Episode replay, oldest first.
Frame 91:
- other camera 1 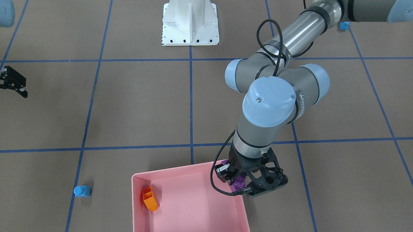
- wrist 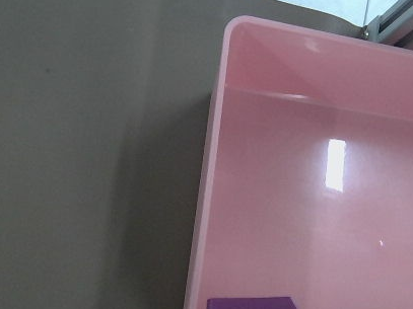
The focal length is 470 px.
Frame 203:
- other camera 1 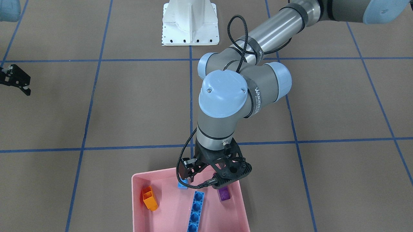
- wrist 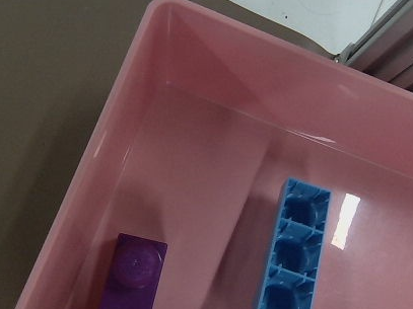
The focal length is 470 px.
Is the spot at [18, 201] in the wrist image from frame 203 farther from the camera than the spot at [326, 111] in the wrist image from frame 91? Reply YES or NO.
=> NO
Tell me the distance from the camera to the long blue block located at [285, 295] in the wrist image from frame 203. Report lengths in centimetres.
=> 30.1
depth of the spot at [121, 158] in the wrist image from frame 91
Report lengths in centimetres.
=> 36.5
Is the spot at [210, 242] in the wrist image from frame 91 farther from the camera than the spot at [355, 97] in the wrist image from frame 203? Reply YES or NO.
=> YES
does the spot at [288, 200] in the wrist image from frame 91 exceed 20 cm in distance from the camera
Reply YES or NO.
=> YES
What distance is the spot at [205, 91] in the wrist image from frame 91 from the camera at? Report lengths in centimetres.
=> 38.6
